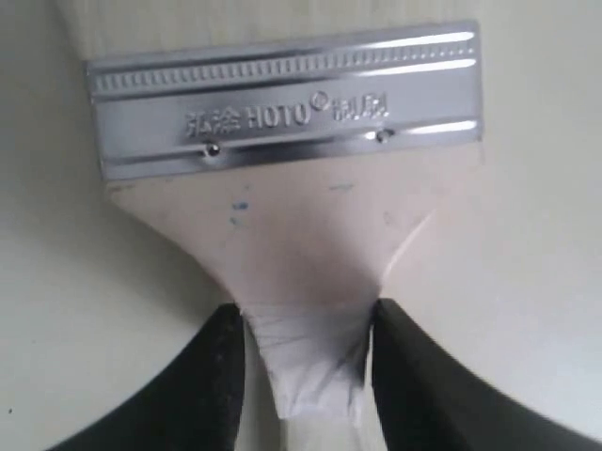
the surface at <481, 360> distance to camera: 134 millimeters
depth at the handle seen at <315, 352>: 110 millimeters
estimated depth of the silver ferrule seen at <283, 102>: 98 millimeters
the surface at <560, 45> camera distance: 122 millimeters
